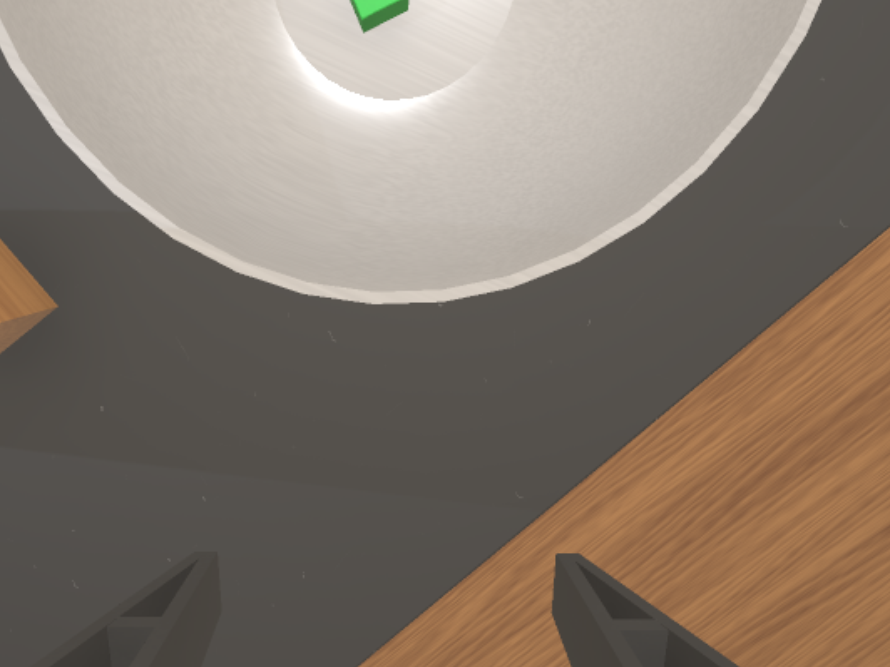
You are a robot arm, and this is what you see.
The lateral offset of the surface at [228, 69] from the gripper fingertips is 2.0 inches left.
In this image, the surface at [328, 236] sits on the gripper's left.
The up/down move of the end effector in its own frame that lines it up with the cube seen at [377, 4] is 5.0 inches up.
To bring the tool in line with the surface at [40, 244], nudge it left.
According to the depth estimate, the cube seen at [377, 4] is 7.9 inches from the camera.
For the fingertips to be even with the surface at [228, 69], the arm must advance 4.8 inches.
